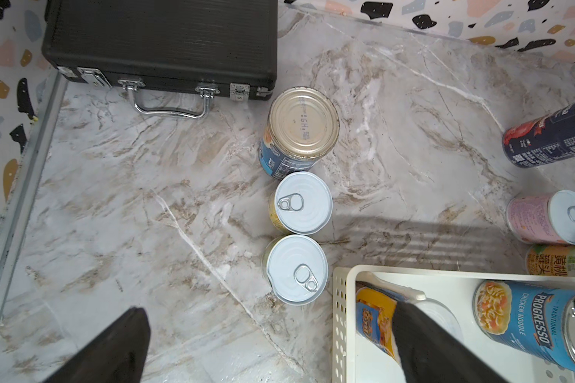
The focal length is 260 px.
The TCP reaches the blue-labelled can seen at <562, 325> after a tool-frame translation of 12.6 in right, 7.0 in down and 4.6 in forward.
